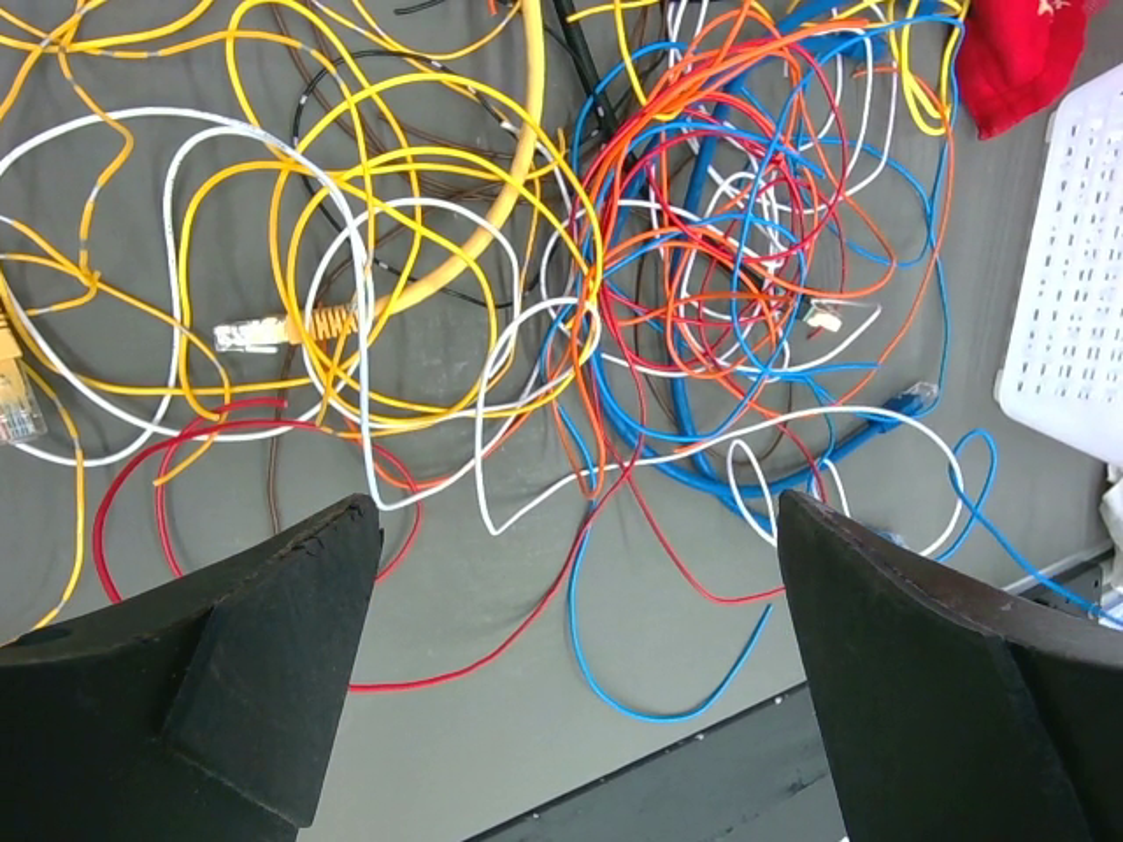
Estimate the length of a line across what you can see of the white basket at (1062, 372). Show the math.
True size ≈ 19.4 cm
Edge pixels: (1059, 107), (1059, 439)
Apparent size = 439 − 107 = 332 px
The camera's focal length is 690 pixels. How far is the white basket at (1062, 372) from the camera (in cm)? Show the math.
Distance = focal length × true size ÷ apparent size = 690 × 19.4 ÷ 332 = 40.3 cm
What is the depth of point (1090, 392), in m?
0.358
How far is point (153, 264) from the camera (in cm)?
20.1
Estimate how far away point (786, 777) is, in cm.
38.2
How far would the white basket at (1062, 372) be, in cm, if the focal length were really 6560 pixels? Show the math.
Distance = focal length × true size ÷ apparent size = 6560 × 19.4 ÷ 332 = 383.3 cm
